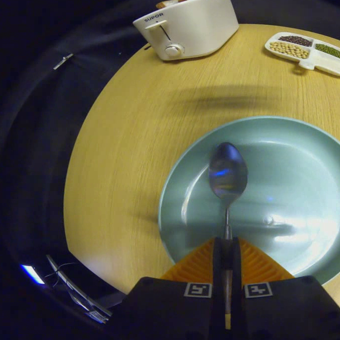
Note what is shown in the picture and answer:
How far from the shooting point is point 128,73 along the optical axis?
1.150ft

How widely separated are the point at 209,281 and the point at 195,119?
0.648 feet

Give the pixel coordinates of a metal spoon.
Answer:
[228, 177]

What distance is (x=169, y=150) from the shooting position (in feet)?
0.682

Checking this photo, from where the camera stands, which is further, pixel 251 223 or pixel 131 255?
pixel 131 255

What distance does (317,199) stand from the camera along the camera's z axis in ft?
0.338

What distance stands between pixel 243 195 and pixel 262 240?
56 mm

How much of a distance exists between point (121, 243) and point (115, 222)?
36 mm

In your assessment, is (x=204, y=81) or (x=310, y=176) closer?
(x=310, y=176)

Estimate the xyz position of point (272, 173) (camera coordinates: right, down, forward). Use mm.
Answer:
(97, 3, 133)

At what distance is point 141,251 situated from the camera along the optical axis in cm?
20.1

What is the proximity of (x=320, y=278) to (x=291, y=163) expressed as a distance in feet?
0.473

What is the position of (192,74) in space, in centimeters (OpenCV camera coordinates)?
(2.1, -18.6, 23.4)

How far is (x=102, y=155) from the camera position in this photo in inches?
11.16

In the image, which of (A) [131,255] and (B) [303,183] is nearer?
(B) [303,183]

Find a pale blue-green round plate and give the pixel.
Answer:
[319,161]

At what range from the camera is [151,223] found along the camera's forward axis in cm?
19.8

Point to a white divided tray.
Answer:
[310, 53]

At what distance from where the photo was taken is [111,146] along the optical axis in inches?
10.88

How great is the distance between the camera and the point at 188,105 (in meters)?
0.214

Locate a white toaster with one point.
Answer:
[188,27]
